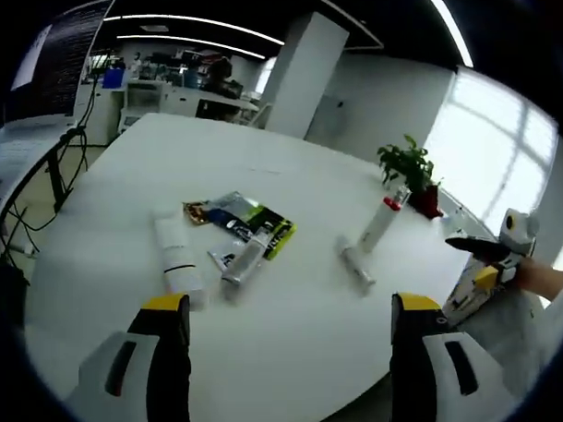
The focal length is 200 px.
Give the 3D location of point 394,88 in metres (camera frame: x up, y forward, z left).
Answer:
(1.914, 2.219, -1.738)

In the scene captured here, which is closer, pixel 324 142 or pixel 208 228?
pixel 208 228

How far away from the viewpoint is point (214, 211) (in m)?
0.343

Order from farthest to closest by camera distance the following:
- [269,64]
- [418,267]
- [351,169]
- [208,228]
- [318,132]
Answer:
[269,64] > [318,132] > [351,169] > [418,267] > [208,228]

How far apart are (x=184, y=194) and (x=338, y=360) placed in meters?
0.387

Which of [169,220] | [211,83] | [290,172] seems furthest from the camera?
[211,83]

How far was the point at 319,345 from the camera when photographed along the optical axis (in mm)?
200

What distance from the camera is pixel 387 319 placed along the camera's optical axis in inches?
10.21

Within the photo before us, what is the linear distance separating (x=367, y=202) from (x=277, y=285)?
1.810ft

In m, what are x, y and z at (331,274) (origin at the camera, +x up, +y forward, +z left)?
(-0.110, 0.318, -0.086)

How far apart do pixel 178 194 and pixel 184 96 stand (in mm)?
2067

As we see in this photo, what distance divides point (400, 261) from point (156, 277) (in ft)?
1.689

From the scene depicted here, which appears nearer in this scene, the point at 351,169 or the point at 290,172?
the point at 290,172

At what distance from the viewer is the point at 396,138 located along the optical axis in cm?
232.3

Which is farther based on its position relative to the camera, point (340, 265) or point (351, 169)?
point (351, 169)

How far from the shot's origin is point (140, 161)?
39.5 cm

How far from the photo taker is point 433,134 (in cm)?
185.5

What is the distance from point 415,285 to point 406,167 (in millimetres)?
733

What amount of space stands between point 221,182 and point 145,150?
271 mm

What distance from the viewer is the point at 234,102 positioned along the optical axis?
2.214 m

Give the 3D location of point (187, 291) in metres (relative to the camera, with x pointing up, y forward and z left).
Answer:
(-0.087, 0.183, 0.103)

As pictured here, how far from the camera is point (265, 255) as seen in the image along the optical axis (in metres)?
0.305

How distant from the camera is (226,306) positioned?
8.35 inches
